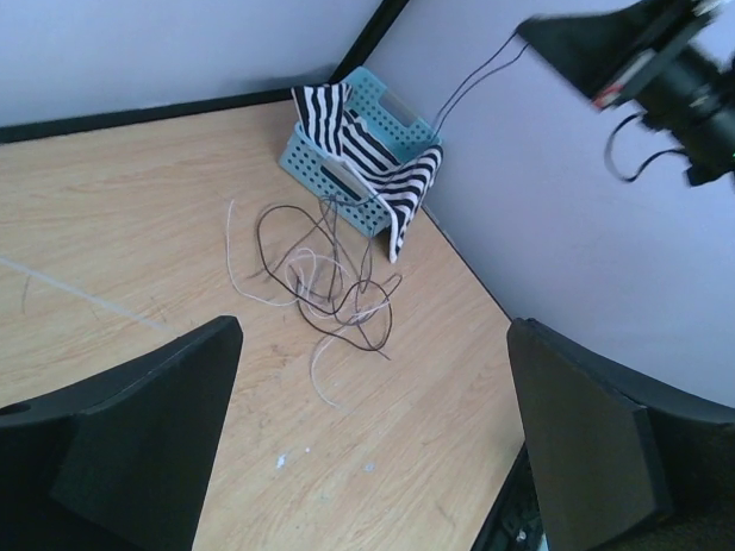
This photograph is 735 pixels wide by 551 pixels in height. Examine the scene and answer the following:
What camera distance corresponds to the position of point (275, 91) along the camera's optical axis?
830 mm

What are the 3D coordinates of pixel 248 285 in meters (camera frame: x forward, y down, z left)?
(0.590, 0.012, 0.150)

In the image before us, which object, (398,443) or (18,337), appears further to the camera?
(398,443)

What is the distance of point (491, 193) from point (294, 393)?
54.6 centimetres

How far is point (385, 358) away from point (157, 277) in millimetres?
315

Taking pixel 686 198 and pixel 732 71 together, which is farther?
pixel 686 198

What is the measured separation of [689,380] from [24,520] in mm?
982

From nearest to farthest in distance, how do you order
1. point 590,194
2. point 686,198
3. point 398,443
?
point 398,443, point 686,198, point 590,194

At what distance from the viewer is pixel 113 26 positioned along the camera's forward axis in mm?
512

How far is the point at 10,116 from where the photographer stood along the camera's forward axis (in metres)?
0.522

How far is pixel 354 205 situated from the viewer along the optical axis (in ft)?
2.366

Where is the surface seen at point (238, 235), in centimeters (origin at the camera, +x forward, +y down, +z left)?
(61.9, -5.4, 17.0)

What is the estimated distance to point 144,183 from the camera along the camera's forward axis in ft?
1.887

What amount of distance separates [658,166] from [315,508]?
693 mm

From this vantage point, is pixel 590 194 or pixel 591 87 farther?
pixel 590 194

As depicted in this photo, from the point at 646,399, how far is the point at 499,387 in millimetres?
728

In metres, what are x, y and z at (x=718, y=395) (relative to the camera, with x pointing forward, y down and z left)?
(0.796, 0.209, -0.610)

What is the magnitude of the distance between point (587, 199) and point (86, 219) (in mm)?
743

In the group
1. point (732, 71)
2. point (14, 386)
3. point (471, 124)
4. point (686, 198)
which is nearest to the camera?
point (732, 71)

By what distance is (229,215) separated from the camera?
0.626 meters

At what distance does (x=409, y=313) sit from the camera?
2.403 ft

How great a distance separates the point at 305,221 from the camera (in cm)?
70.3

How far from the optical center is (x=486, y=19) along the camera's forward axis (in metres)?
0.771
